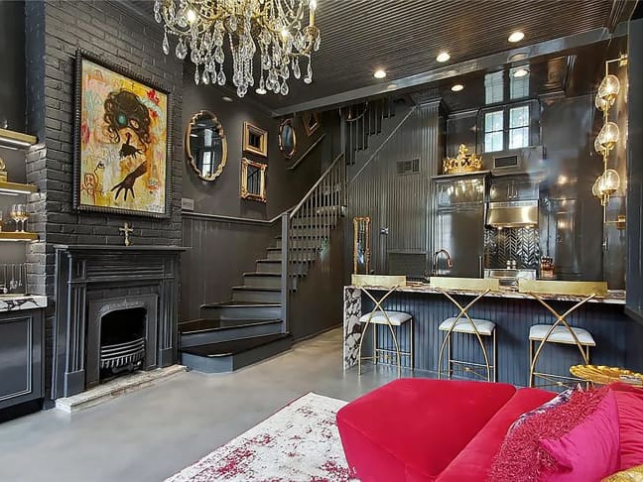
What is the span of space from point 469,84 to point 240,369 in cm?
559

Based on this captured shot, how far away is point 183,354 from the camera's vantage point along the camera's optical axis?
14.3ft

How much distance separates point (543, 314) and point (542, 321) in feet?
0.22

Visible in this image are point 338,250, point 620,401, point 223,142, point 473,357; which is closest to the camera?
point 620,401

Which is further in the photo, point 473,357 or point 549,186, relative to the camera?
point 549,186

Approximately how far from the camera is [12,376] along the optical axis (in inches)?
119

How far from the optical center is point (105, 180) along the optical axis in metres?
3.78

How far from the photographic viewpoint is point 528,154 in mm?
6522

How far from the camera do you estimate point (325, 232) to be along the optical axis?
6.55m

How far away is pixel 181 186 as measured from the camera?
4704 millimetres

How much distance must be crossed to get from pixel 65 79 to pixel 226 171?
8.59ft

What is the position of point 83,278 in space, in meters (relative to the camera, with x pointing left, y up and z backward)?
(2.17, -0.34, -3.45)

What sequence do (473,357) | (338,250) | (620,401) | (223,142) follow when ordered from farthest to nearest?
1. (338,250)
2. (223,142)
3. (473,357)
4. (620,401)

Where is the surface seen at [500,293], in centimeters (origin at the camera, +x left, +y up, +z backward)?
(-166, -48, -341)

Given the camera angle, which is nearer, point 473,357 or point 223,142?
point 473,357

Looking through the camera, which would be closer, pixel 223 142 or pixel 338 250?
pixel 223 142

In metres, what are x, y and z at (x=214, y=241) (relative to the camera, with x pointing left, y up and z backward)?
(1.60, -0.01, -5.63)

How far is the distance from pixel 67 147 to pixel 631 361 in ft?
17.3

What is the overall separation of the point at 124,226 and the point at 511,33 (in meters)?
4.76

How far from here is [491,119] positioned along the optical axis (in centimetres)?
698

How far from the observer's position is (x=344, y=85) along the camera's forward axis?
5627 millimetres

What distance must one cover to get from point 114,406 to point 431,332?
321cm

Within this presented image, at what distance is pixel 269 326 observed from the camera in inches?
205
